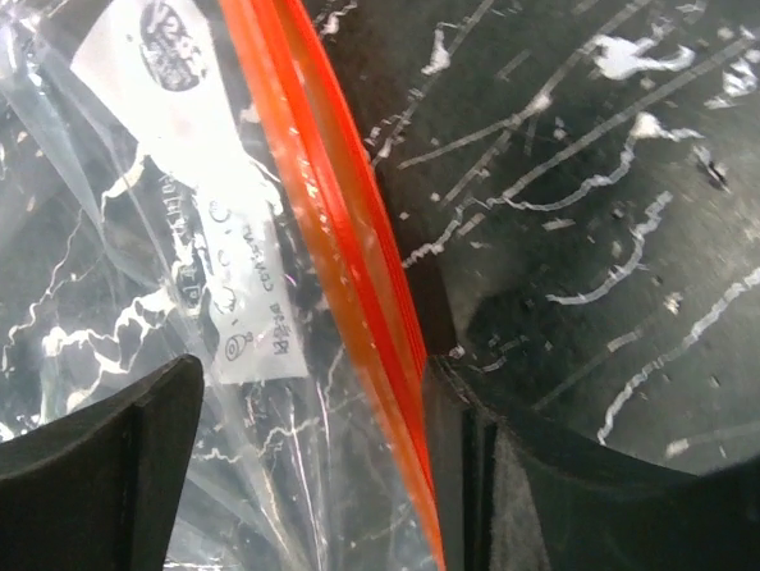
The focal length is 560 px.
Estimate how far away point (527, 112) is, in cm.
14.9
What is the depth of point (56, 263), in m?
0.243
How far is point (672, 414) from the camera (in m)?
0.151
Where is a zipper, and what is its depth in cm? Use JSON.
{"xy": [335, 231], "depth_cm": 15.3}
